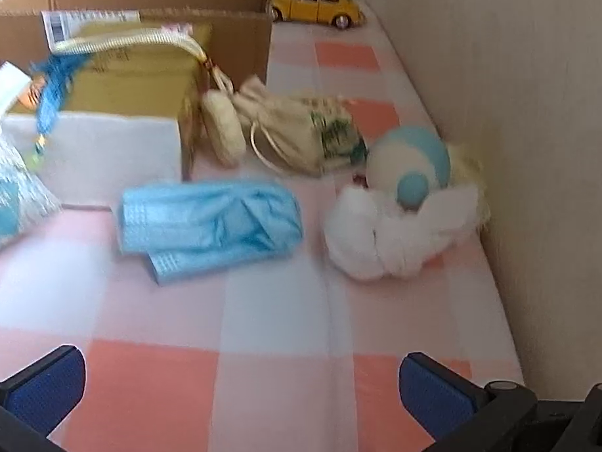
If the image were wrongly displayed as its mirror image, which way would one look from the yellow toy car to find the face mask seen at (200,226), right or left?
A. right
B. left
A
Assuming x increases rightward, does the face mask have a larger x-coordinate than the image's centre pixel?
A. no
B. yes
A
If the yellow toy car were put where the face mask is and the face mask where the yellow toy car is, would the face mask be moving toward the camera?
A. no
B. yes
A
